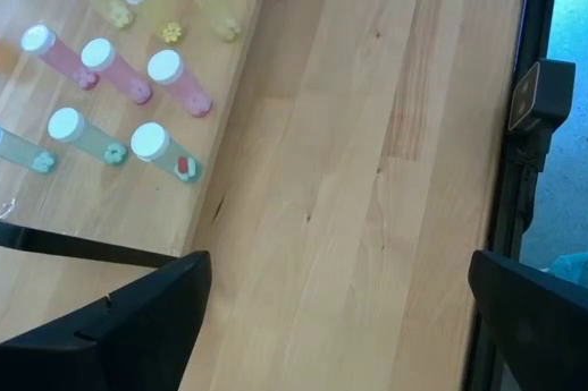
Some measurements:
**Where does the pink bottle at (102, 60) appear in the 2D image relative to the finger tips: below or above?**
Above

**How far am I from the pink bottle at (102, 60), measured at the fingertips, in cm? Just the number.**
28

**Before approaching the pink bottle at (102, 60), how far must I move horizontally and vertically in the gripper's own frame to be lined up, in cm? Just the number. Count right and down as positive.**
[-17, -7]

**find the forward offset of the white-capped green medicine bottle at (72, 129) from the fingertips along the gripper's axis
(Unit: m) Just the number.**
0.18

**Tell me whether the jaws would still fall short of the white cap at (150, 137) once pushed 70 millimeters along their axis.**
Yes

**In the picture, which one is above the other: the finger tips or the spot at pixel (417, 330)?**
The finger tips

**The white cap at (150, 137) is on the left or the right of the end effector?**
left

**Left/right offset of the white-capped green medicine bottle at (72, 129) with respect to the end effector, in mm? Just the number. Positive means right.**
-186

